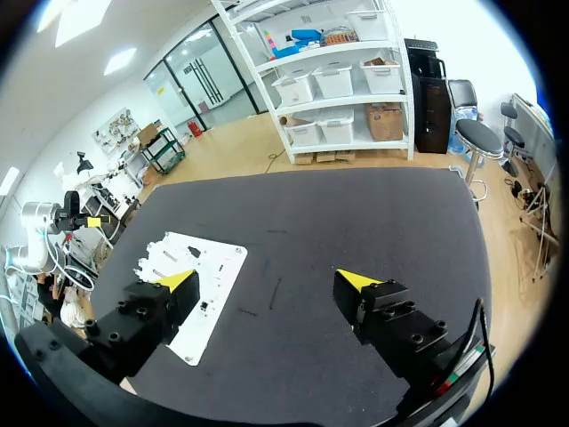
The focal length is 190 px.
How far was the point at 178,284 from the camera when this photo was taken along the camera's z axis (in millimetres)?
77

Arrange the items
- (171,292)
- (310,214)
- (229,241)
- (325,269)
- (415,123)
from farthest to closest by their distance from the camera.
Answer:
(415,123) > (229,241) > (310,214) > (325,269) > (171,292)

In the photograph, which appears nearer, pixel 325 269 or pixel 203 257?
pixel 325 269

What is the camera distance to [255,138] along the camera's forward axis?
2.308 metres

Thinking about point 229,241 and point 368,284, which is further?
point 229,241

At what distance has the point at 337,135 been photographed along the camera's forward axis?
51.78 inches

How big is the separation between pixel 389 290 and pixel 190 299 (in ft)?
0.325

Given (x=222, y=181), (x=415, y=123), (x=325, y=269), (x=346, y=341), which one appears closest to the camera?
(x=346, y=341)

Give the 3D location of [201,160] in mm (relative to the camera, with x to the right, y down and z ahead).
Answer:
(-1056, -689, 2535)

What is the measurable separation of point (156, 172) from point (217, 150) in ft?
5.207

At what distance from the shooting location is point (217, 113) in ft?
10.514

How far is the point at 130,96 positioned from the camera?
2519 mm

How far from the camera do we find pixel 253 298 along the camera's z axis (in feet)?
0.948

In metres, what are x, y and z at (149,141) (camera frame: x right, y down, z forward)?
(-2.168, -1.154, 2.616)

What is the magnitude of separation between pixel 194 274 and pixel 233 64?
3338 mm

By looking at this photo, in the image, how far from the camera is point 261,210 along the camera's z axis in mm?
424

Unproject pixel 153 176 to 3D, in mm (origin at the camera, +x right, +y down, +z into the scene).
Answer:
(-2336, -608, 3072)

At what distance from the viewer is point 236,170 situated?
6.362 feet

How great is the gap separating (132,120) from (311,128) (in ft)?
11.931

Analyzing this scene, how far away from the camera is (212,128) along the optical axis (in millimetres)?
3465

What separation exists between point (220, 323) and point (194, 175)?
2.329m

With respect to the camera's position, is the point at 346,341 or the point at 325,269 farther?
the point at 325,269

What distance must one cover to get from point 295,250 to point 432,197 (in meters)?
0.290
